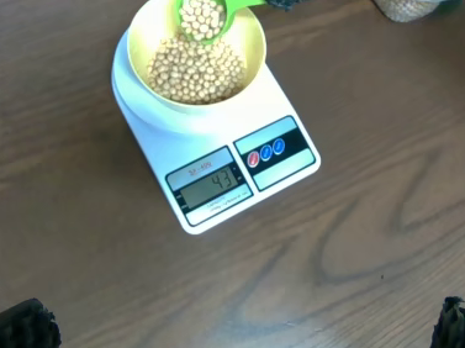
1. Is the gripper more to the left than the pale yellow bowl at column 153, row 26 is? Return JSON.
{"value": false}
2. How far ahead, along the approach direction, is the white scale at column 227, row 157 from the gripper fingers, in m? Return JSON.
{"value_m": 0.287}
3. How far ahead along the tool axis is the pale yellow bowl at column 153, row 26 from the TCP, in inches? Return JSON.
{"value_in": 12.6}
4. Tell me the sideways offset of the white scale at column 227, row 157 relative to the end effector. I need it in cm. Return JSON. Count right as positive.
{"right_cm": -2.0}
